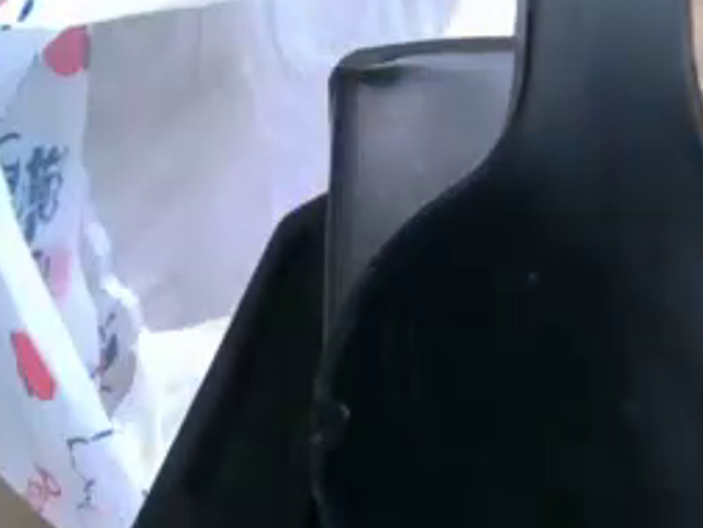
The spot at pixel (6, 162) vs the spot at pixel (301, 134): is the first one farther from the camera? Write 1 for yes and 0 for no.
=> 0
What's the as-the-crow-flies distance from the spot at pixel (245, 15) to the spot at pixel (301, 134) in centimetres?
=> Approximately 6.8 cm.
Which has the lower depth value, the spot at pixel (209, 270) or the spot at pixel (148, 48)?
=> That's the spot at pixel (148, 48).
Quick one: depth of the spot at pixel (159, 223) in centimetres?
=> Maybe 46.4 cm.
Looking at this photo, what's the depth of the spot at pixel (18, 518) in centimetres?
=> Roughly 46.5 cm.
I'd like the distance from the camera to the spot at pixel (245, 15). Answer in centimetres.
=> That's 44.7 cm.
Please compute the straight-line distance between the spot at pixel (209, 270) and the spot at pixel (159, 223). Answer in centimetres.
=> About 5.2 cm apart.
